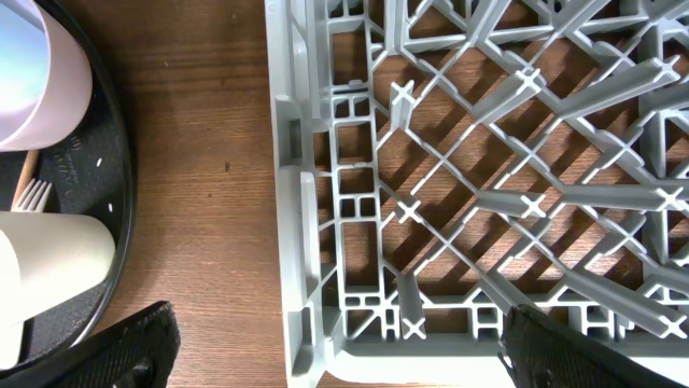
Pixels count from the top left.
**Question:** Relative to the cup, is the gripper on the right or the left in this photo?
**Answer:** right

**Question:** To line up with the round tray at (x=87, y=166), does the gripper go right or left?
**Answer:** left

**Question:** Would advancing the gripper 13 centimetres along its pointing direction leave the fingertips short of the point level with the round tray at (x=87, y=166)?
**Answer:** yes

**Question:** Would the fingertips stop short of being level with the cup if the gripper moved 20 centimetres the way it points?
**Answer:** no

